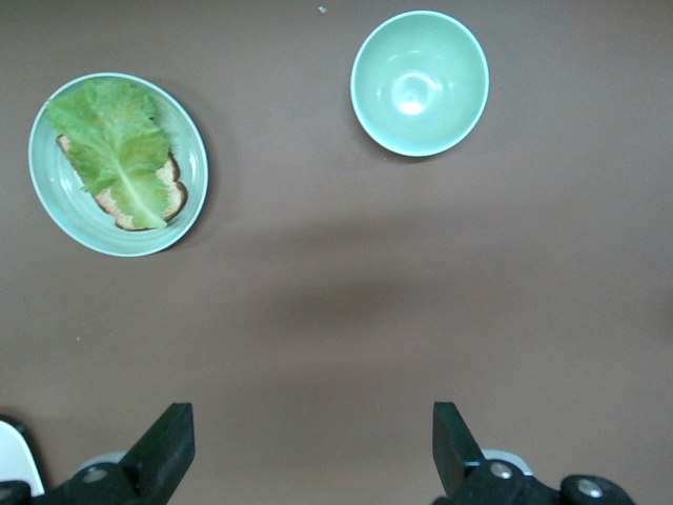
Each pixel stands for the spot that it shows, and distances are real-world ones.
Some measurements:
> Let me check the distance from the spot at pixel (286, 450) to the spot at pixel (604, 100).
approx. 57.4 centimetres
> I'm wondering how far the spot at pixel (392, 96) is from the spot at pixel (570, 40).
approx. 19.9 centimetres
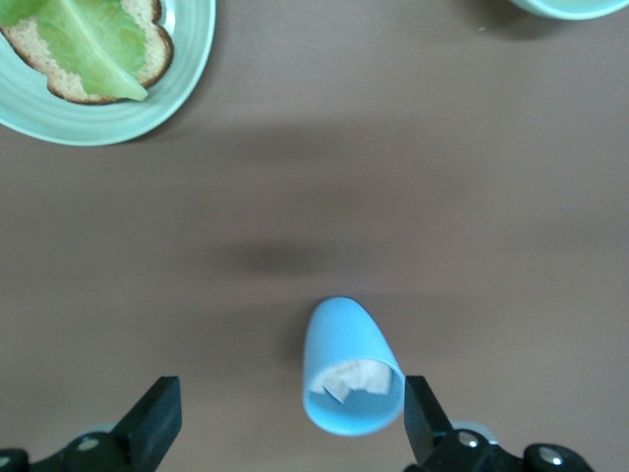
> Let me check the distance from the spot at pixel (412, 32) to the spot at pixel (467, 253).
approx. 19.9 centimetres
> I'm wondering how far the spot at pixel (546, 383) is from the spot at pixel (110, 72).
approx. 51.8 centimetres
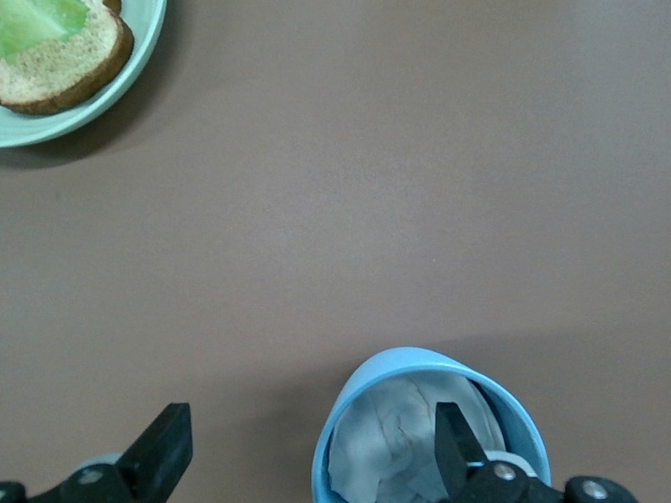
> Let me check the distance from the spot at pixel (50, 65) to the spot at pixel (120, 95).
approx. 4.6 centimetres
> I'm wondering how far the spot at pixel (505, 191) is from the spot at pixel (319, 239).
approx. 11.2 centimetres
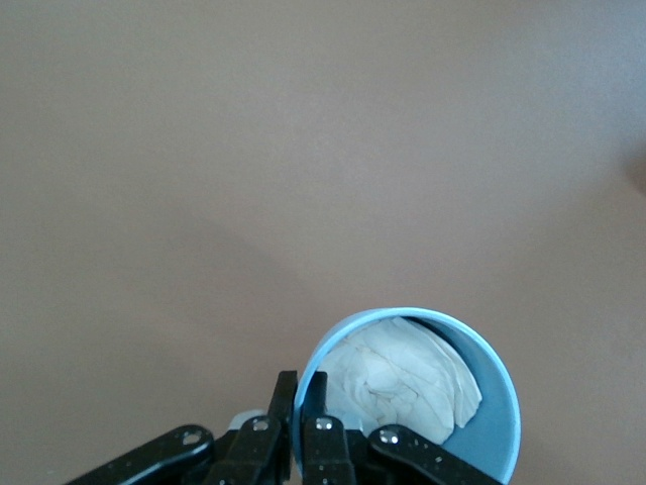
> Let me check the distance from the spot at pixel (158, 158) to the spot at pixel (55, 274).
approx. 13.1 centimetres
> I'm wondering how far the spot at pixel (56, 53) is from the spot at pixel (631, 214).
approx. 48.4 centimetres
